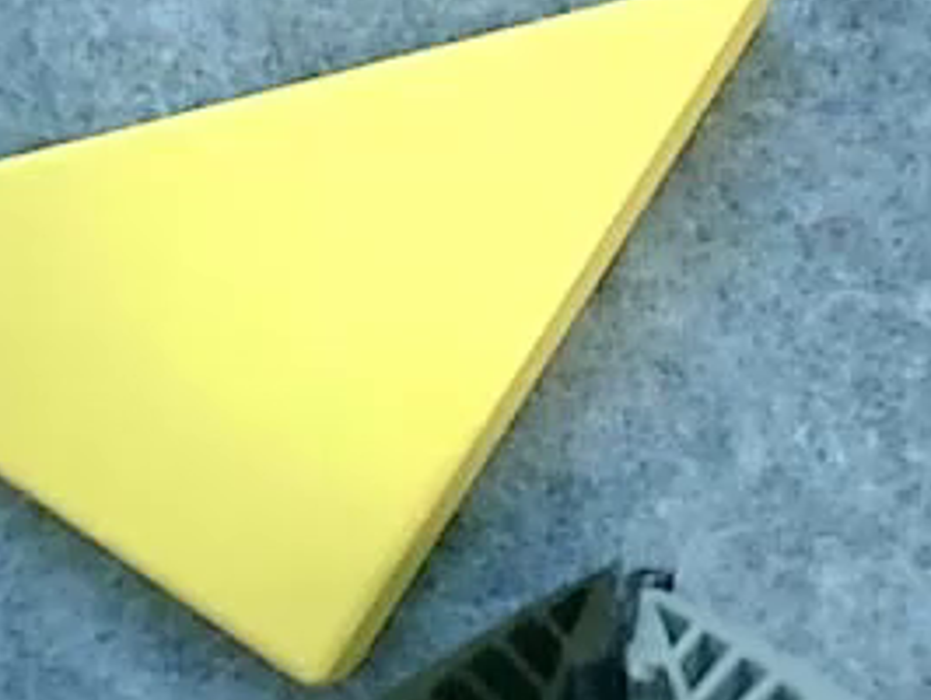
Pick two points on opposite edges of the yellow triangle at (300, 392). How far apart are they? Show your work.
Physical size ≈ 4.5 cm
Opposite edges: (225, 101), (366, 643)
Size in the image = √((366 − 225)² + (643 − 101)²) = 560 px
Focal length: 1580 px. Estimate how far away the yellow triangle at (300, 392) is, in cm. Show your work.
Depth = focal length × physical size / size in the image = 1580 × 4.5 / 560 = 12.7 cm
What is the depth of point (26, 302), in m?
0.127
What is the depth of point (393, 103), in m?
0.125
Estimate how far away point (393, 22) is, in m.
0.134
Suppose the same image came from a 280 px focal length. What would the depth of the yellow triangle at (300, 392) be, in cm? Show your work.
Depth = focal length × physical size / size in the image = 280 × 4.5 / 560 = 2.2 cm
